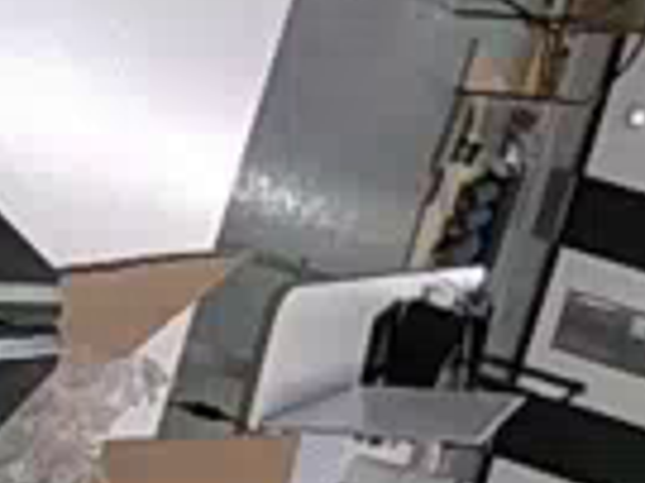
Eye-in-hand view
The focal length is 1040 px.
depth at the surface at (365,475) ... 61.3 in
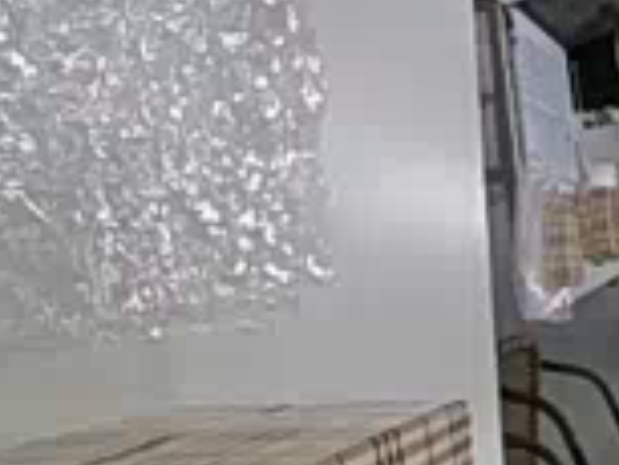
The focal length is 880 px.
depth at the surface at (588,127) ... 64.9 in
